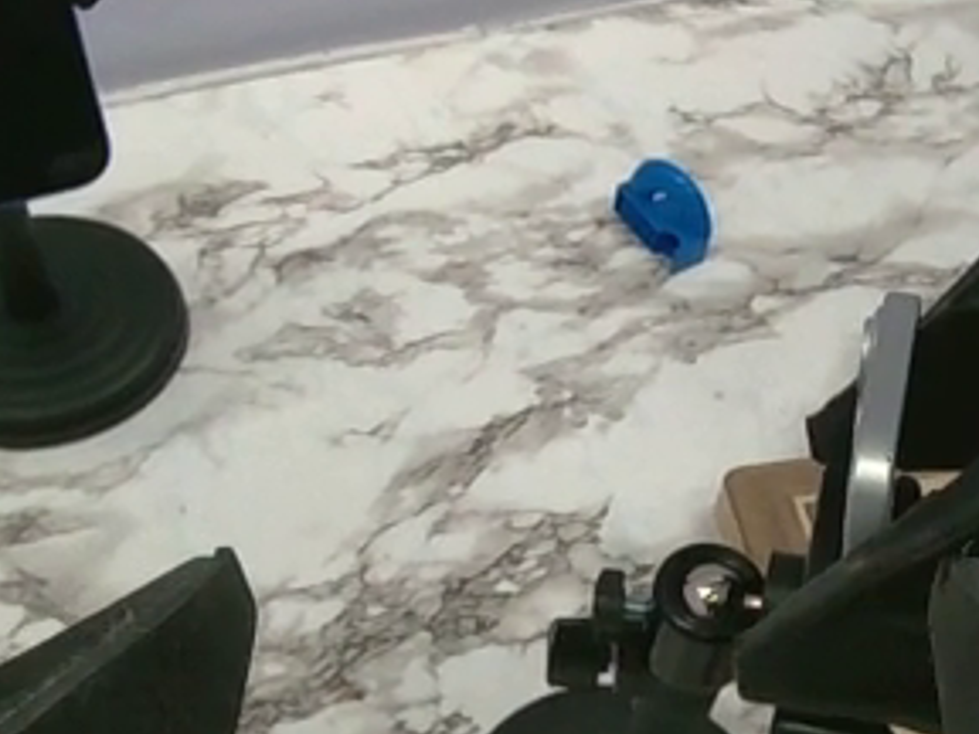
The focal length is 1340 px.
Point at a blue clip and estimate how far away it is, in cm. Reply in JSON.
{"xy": [661, 205], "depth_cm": 60.1}
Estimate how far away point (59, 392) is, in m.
0.507
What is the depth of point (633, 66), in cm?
69.2
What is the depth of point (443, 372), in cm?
55.6
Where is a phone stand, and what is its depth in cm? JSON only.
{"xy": [42, 327], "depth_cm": 52.1}
